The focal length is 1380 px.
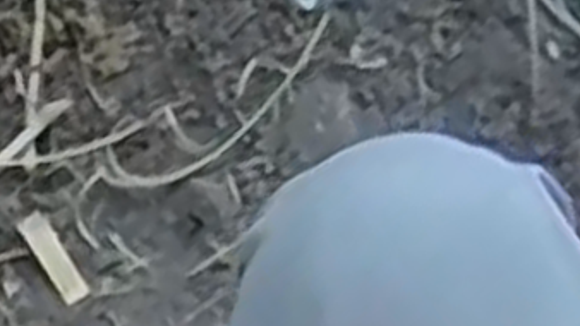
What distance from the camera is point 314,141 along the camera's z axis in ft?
3.327

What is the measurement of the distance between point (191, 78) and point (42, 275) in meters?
0.189

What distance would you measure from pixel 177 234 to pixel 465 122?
229mm

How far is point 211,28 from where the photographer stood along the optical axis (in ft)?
3.450

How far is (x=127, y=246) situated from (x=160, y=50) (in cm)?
15.9

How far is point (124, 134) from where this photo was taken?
0.991 m

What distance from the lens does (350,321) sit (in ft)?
1.292

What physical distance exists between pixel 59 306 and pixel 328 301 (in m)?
0.563

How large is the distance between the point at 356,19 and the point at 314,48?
0.136 feet

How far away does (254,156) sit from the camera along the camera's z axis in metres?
1.010

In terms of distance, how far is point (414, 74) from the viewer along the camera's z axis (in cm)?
104.3

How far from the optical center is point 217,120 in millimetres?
1017

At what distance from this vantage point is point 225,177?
994mm

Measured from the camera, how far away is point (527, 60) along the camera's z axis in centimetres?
104.1

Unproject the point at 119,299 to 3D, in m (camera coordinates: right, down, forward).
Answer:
(-0.116, 0.092, 0.934)

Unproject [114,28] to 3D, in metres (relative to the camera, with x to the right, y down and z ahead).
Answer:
(-0.133, -0.102, 1.033)

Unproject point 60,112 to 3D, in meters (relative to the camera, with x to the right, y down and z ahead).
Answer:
(-0.165, -0.036, 0.988)
